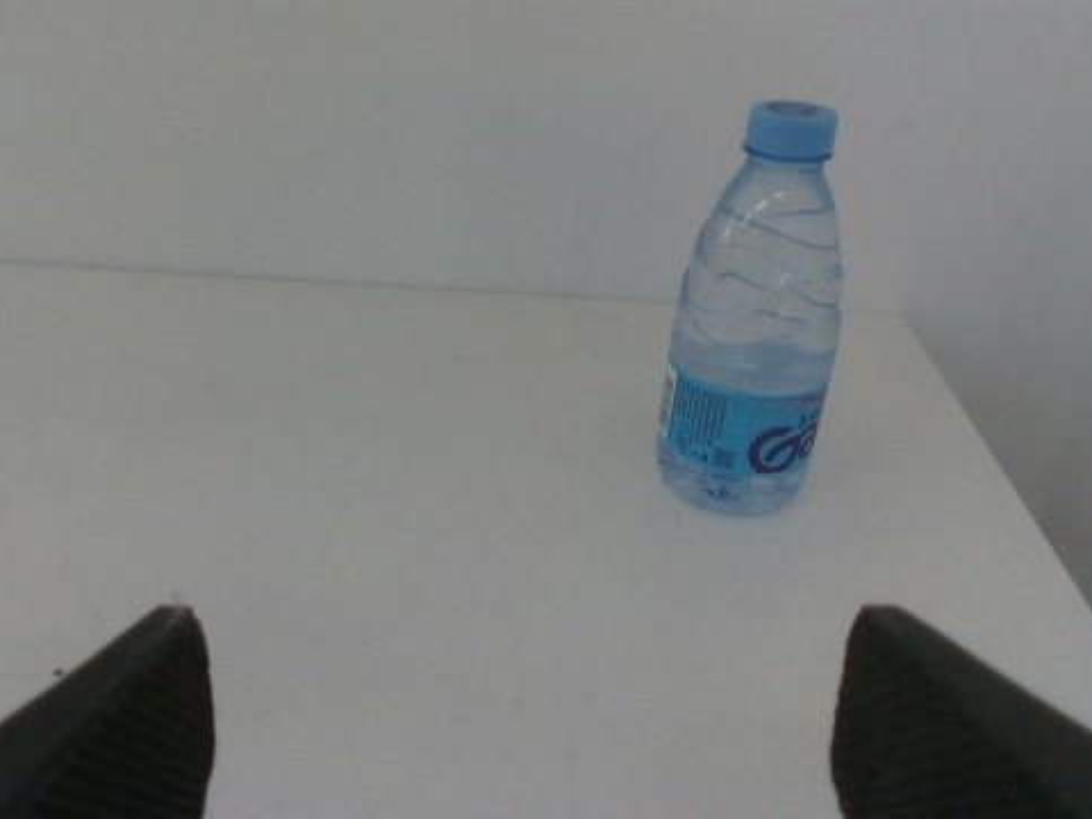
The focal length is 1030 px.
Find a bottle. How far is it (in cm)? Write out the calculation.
Position in the image: (756, 326)
Edges: (723, 510), (795, 102)
Size in the image = √((795 - 723)² + (510 - 102)²) = 414 px
Real size ≈ 16.4 cm
Distance = focal length · real size / size in the image = 1030 · 16.4 / 414 = 40.8 cm
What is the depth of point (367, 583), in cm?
38.9
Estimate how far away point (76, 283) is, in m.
0.619
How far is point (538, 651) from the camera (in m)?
0.362
